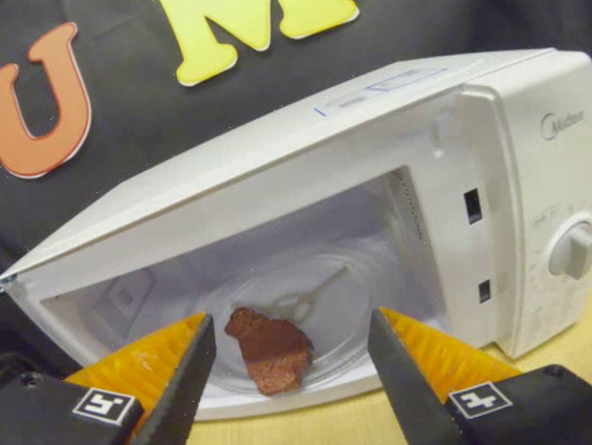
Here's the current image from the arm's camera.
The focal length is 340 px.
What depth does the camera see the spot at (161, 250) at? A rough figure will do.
Around 18 centimeters.
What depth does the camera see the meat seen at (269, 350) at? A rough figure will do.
Around 30 centimeters.
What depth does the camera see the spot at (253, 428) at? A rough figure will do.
Around 26 centimeters.
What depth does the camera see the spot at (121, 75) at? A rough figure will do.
Around 49 centimeters.
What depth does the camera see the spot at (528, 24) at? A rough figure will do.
Around 48 centimeters.
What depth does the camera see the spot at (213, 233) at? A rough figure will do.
Around 17 centimeters.
